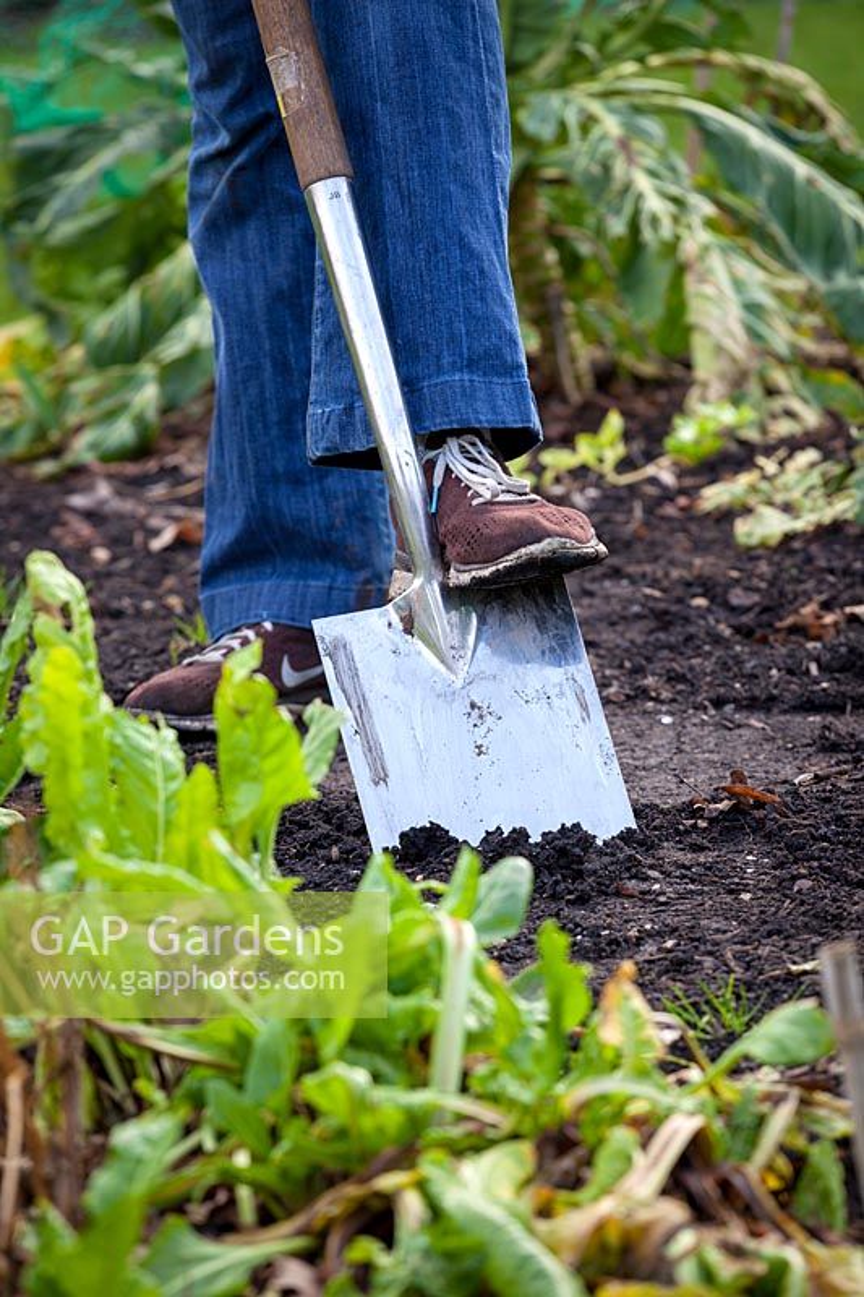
The green leaf @ x=68, y=749 has a depth from the camera of 1.6 m.
A string stretched from the spot at pixel x=375, y=346 to the green leaf @ x=68, y=749 would measure 0.6 m.
The shoe @ x=500, y=521 sits 2.0 m from the camera.
In camera coordinates, the spot at pixel x=547, y=633 has a depth of 2.1 m.
Seen from the camera, the spade blade @ x=477, y=722 lies at a depth of 2.0 m.
From the lens, the jeans hem @ x=432, y=417 is about 2.1 m away.
The distance from the camera to the spot at pixel x=728, y=851 comes out to 2.0 m.
